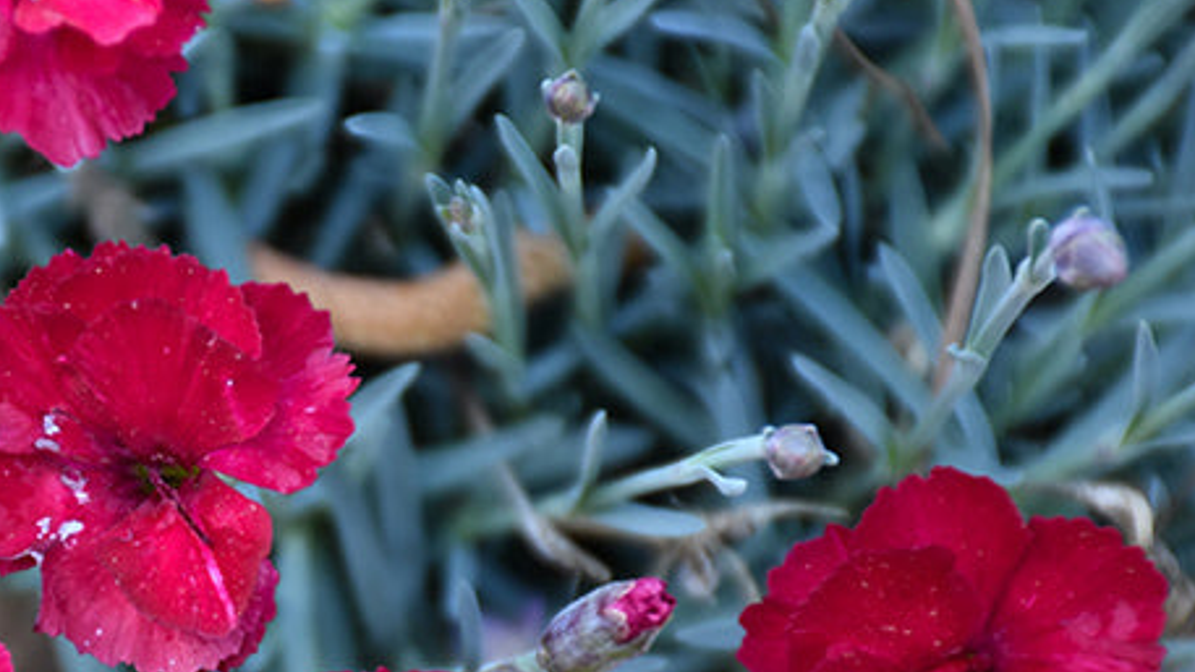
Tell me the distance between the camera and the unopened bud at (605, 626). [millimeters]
217
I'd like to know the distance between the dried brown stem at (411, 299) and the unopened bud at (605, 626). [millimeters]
76
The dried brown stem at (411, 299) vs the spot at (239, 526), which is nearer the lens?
spot at (239, 526)
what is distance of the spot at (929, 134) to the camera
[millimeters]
292
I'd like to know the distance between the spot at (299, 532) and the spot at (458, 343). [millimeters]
28
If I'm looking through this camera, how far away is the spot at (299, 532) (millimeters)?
278
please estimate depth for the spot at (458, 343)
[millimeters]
287
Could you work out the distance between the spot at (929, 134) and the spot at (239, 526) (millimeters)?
119
